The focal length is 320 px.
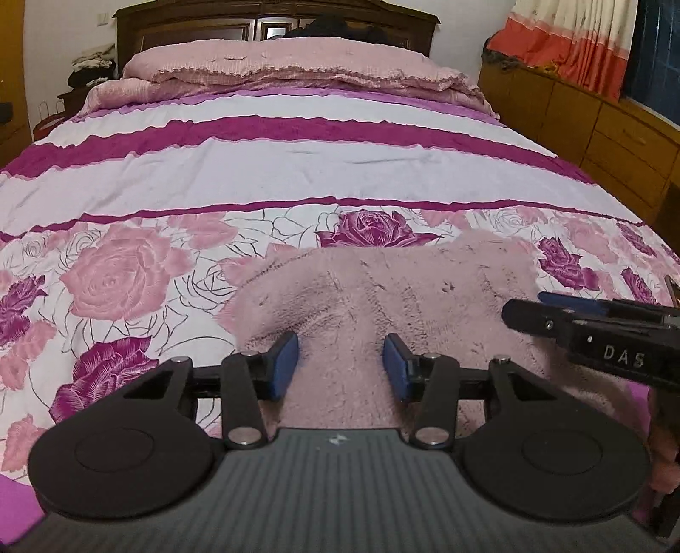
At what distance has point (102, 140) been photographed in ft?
1.600

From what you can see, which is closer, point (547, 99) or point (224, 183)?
point (224, 183)

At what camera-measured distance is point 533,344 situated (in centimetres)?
15.6

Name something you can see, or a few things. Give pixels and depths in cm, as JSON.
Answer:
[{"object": "small fuzzy pink garment", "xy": [382, 297], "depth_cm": 16.9}, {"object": "orange curtain", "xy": [565, 38], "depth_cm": 127.5}, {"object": "dark wooden headboard", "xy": [272, 16], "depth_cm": 147.4}, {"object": "flowered bedspread", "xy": [127, 272], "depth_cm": 22.1}]

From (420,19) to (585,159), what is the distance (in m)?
1.399

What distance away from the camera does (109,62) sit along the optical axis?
50.83 inches

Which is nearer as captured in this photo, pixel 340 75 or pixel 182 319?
pixel 182 319

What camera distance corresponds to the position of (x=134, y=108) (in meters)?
0.743

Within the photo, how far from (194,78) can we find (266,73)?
24.3cm

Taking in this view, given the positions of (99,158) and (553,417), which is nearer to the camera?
(553,417)

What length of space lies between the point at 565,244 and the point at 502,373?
1.161ft

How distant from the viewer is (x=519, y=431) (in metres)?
0.054

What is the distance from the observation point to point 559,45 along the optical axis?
1.349 m

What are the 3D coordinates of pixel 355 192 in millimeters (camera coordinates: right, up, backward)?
(18, 84, -357)

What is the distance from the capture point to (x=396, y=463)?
0.052 meters

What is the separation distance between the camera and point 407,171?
0.425 metres

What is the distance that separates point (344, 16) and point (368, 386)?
2.168 metres

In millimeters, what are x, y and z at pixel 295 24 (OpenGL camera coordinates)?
(-271, 1490, -1531)
